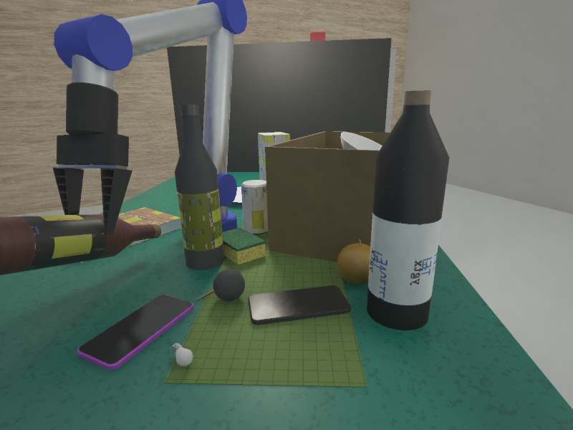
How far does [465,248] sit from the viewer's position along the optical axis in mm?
2247

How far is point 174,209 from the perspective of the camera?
1.029 meters

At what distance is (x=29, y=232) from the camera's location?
1.457 ft

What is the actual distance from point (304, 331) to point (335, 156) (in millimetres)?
306

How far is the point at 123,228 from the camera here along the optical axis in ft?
1.915

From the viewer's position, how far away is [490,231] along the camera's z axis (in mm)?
2519

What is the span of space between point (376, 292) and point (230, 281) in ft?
0.711

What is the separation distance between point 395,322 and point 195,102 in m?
1.346

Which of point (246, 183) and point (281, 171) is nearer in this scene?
point (281, 171)

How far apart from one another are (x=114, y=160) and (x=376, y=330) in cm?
46.4

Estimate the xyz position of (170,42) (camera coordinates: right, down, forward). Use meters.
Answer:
(-0.222, -0.330, 0.647)

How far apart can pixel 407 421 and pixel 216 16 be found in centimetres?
78.5

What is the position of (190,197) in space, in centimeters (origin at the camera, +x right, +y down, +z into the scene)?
(-17.2, -3.1, 60.2)

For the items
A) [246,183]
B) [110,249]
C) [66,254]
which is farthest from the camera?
[246,183]

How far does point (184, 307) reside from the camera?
51.3 centimetres

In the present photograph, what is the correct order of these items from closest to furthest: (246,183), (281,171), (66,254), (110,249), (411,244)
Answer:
(411,244), (66,254), (110,249), (281,171), (246,183)

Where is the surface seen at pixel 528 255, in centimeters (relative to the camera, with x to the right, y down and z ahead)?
(152.6, 25.5, 212.6)

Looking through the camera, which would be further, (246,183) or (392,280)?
(246,183)

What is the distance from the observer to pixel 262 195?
0.786 meters

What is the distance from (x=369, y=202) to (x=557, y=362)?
48.26 inches

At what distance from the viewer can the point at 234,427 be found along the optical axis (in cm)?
33.0

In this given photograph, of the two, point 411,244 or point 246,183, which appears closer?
point 411,244

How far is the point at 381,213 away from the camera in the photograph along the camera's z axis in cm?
43.8
